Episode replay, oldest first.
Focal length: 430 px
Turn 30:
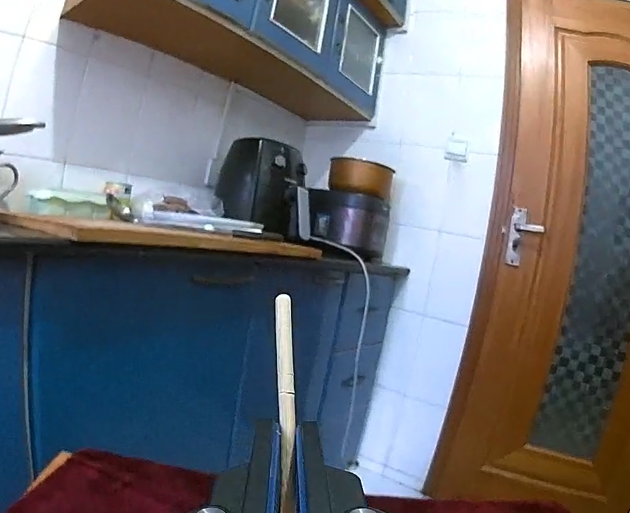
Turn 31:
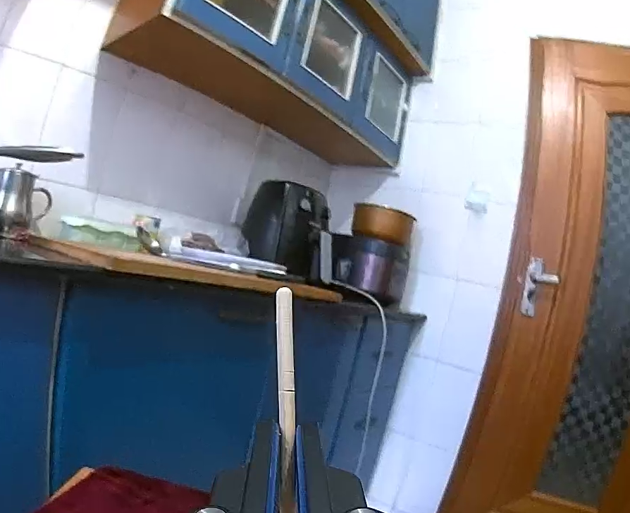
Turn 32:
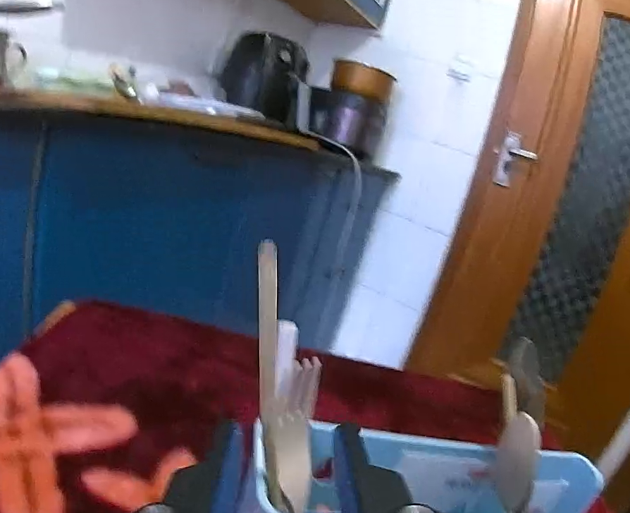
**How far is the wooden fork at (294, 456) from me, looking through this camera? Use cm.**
About 15.2 cm

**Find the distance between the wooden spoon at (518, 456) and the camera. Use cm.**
About 16.3 cm

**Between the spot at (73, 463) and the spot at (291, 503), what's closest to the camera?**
The spot at (291, 503)

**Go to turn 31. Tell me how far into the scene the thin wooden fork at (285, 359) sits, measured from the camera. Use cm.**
About 13.6 cm

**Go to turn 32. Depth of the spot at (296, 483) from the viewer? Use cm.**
About 14.8 cm

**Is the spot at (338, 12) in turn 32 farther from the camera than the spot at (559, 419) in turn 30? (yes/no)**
Yes

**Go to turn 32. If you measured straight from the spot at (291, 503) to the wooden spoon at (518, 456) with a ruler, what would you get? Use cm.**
About 10.3 cm

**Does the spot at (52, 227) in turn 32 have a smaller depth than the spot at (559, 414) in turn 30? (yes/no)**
Yes

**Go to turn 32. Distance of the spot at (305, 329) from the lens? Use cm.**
About 143.8 cm

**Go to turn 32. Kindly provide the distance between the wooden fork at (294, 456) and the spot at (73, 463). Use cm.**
About 16.1 cm

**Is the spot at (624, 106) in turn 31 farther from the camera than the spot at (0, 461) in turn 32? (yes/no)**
Yes

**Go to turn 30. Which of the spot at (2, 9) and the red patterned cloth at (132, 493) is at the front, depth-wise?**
The red patterned cloth at (132, 493)

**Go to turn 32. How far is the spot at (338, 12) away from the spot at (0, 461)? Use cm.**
About 161.6 cm

